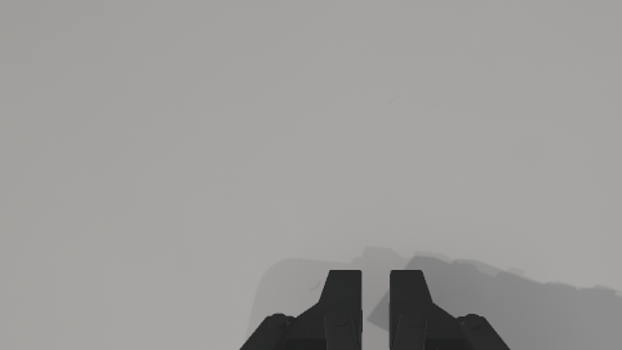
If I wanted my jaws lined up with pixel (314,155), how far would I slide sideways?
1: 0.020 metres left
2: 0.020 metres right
1: 0.020 metres left
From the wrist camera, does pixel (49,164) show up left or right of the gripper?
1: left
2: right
1: left
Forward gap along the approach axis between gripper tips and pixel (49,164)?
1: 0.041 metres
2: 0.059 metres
2: 0.059 metres
